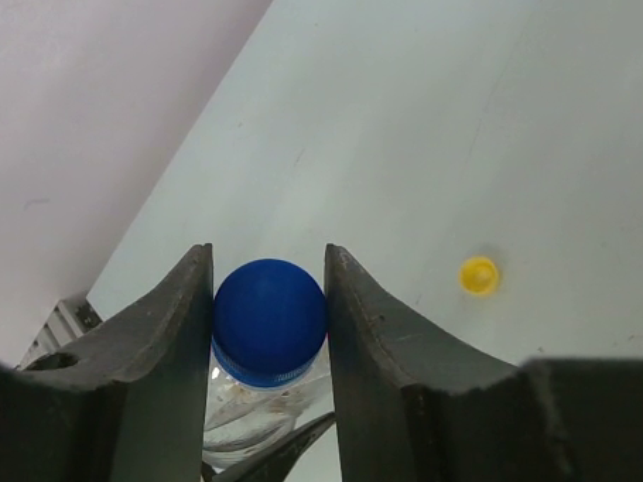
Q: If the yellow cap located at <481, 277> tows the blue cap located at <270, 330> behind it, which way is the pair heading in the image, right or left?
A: right
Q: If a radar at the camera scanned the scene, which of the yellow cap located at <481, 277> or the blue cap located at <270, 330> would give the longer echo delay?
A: the yellow cap
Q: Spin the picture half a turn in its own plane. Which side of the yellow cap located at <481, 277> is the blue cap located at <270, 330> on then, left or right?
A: right
